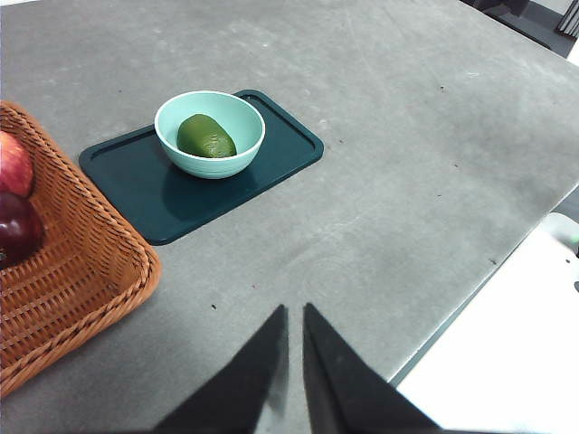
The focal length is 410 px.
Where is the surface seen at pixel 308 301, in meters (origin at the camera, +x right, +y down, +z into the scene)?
(0.012, 0.082, 0.400)

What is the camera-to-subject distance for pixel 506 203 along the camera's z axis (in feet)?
1.752

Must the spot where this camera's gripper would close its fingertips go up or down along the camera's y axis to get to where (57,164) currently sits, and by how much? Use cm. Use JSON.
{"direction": "up", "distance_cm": 7.9}

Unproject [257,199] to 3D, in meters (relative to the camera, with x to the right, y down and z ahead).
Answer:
(-0.045, -0.021, 0.475)

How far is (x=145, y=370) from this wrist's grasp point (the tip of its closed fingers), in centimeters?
26.7

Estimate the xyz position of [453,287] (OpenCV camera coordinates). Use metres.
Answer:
(0.167, 0.074, 0.439)

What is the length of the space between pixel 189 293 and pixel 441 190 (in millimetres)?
339

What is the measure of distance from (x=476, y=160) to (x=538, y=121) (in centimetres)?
18.2

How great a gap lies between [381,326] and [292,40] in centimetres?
52.8

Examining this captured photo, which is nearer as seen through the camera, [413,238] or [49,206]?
[49,206]

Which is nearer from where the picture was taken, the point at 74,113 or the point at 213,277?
the point at 213,277

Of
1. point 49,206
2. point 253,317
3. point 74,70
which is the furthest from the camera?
point 74,70

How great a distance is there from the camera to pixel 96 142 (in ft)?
1.612

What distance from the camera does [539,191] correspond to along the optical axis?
0.561m

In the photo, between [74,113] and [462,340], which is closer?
[462,340]

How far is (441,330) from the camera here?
15.93 inches

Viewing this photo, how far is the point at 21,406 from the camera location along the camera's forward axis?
307 mm

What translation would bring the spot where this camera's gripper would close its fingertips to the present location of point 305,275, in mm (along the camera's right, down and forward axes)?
(8, 29, 295)

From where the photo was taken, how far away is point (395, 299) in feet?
1.368

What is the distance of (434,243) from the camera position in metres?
0.473

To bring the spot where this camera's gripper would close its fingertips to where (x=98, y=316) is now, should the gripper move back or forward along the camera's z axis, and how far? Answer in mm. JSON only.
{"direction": "forward", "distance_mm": 178}

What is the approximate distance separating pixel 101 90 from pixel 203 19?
253mm

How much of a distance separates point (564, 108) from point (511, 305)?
45.8cm

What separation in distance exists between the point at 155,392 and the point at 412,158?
420 millimetres

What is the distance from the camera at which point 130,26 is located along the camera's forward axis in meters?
0.659

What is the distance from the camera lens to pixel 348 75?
66.9 cm

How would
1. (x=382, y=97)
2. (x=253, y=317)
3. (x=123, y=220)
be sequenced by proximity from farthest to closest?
(x=382, y=97) → (x=253, y=317) → (x=123, y=220)
